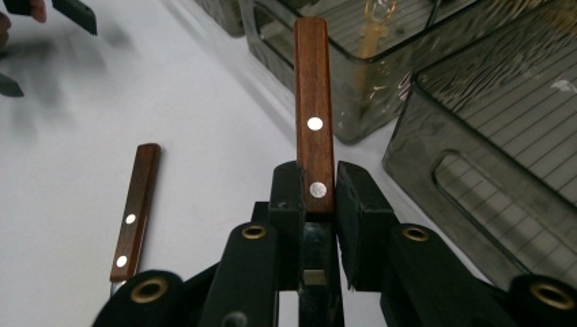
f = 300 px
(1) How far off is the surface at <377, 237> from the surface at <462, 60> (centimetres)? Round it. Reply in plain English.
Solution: A straight line from the surface at <462, 60> to the surface at <377, 237> would be 13 centimetres long.
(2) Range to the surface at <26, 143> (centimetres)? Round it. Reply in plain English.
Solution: The range from the camera to the surface at <26, 143> is 24 centimetres.
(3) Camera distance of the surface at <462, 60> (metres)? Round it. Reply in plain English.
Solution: The range from the camera to the surface at <462, 60> is 0.16 metres.
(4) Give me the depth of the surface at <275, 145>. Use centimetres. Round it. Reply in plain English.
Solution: The surface at <275, 145> sits 22 centimetres from the camera.
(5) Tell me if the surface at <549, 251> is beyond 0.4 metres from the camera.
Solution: nope
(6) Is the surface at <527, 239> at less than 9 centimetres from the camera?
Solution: nope
